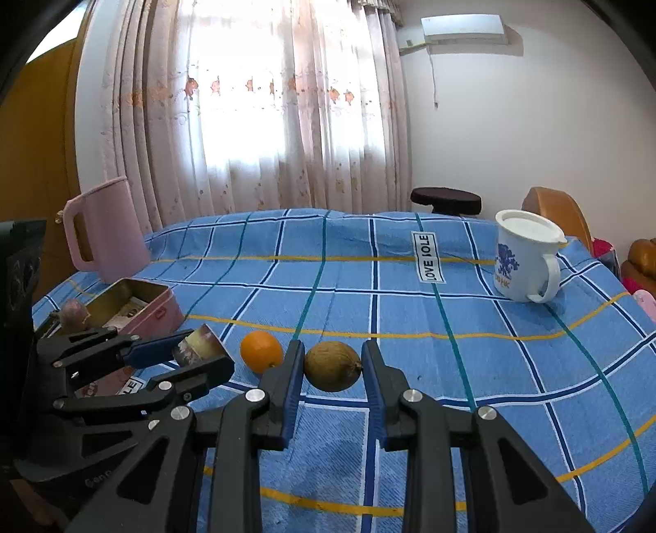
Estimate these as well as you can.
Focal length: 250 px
| the spot at pixel (518, 275) observed depth | 24.3 cm |
| the spot at pixel (299, 243) vs the spot at pixel (449, 150) nearer | The spot at pixel (299, 243) |
| the spot at pixel (176, 126) farther than the spot at pixel (410, 436) by | 76.6 cm |
| the spot at pixel (496, 379) depth value | 16.5 cm |
| estimated depth of the spot at pixel (301, 294) | 30.8 cm |
| 3D distance between the spot at pixel (496, 379) and the spot at pixel (449, 150) | 244.5 cm |
